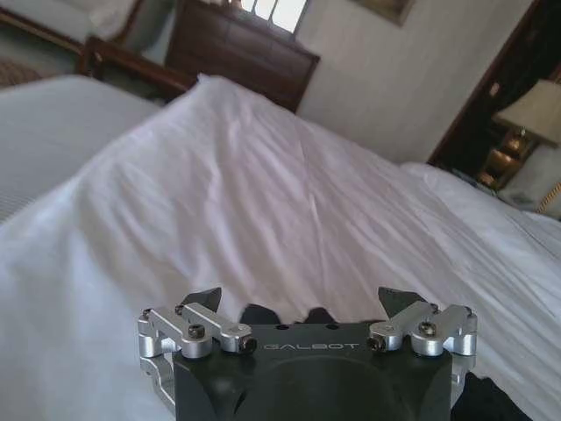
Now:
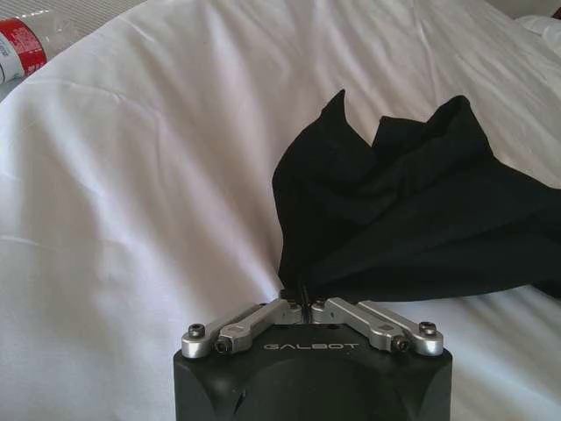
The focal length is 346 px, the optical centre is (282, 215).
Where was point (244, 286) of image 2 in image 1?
out of view
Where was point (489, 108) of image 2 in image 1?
[379, 279]
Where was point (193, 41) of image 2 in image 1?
[42, 285]
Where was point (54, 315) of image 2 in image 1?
out of view
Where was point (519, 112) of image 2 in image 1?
[407, 277]
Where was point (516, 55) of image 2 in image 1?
[402, 208]
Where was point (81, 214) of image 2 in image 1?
out of view
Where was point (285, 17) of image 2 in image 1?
[170, 218]
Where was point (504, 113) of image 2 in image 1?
[393, 282]
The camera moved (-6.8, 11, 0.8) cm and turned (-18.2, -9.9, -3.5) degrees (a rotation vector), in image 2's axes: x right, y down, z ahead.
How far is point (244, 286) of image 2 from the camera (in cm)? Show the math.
In image 1: out of view, so can't triangulate
Depth ≈ 17.5 cm
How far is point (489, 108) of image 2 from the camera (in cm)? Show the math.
In image 1: (379, 279)
Lens distortion: small
Corrected for the turn = (379, 279) rotated by (18.2, 9.9, 3.5) degrees = (445, 177)
Parallax in y = 177 - 108 = 69 px
Pixels from centre = 177 - 215 = -38 px
Depth = (focal length * move down - pixels from centre * move ahead) / parallax = (346 * 11 - (-38) * 0.8) / 69 = (3806 - (-30.4)) / 69 = 3836.4 / 69 = 55.6 cm
